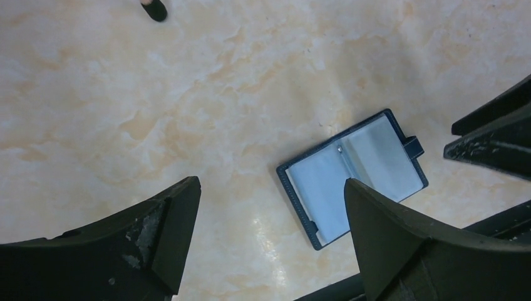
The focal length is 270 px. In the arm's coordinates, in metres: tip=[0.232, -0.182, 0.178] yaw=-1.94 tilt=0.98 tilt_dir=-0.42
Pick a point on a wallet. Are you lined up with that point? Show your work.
Wallet: pixel (369, 153)
Going straight down, the gripper lands at: (257, 182)
Error right in the picture ≈ 0.127 m
Error up in the picture ≈ 0.033 m
Picture right, in the arm's axes = (cos(yaw), sin(yaw)) = (cos(-1.94), sin(-1.94)) = (-0.361, -0.933)
Picture up, in the arm's axes = (-sin(yaw), cos(yaw)) = (0.933, -0.361)
Move = error right · picture right + error up · picture up = 0.127 · (-0.361, -0.933) + 0.033 · (0.933, -0.361) = (-0.015, -0.130) m
New position = tip + move = (0.232, -0.182) + (-0.015, -0.130) = (0.217, -0.312) m
Distance to move = √((-0.015)² + (-0.130)²) = 0.131 m
Lined up (within 0.02 m)? 0.131 ≥ 0.02, so no
